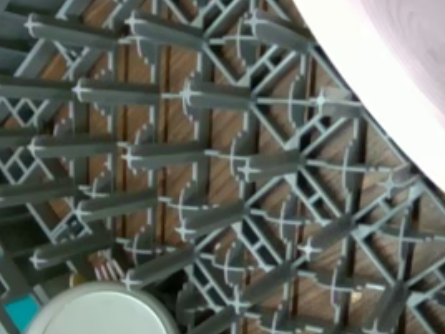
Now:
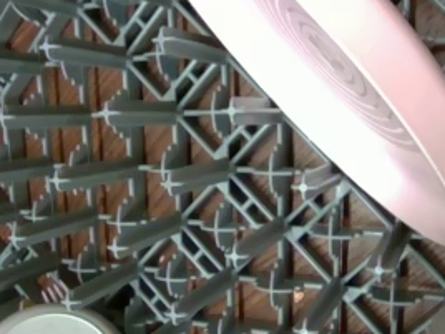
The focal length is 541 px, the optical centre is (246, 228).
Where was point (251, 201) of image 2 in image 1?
[318, 196]
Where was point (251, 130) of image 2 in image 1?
[326, 122]
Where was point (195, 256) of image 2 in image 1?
[254, 246]
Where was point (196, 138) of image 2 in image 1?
[267, 127]
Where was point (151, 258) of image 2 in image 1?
[208, 244]
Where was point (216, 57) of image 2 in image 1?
[299, 45]
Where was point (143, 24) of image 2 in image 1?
[223, 6]
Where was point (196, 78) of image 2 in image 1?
[274, 66]
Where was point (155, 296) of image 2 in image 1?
[208, 283]
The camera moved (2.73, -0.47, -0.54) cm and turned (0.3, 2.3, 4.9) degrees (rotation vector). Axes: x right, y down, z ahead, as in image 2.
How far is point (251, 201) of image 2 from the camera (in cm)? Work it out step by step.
In image 1: (318, 196)
Lens distortion: small
Without the rotation = (318, 196) rotated by (-0.3, -2.3, -4.9) degrees = (293, 194)
Shift in x = 293 - 251 = 42 px
Pixels from centre = 293 - 246 = 47 px
Depth = (focal length * move right - pixels from centre * move ahead) / shift = (541 * 2.73 - 47 * (-0.54)) / 42 = (1476.93 - (-25.38)) / 42 = 1502.31 / 42 = 35.8 cm
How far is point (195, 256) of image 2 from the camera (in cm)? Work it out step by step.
In image 1: (254, 246)
Lens distortion: small
Without the rotation = (254, 246) rotated by (-0.3, -2.3, -4.9) degrees = (234, 249)
Shift in x = 234 - 195 = 39 px
Pixels from centre = 234 - 246 = -12 px
Depth = (focal length * move right - pixels from centre * move ahead) / shift = (541 * 2.73 - (-12) * (-0.54)) / 39 = (1476.93 - 6.48) / 39 = 1470.45 / 39 = 37.7 cm
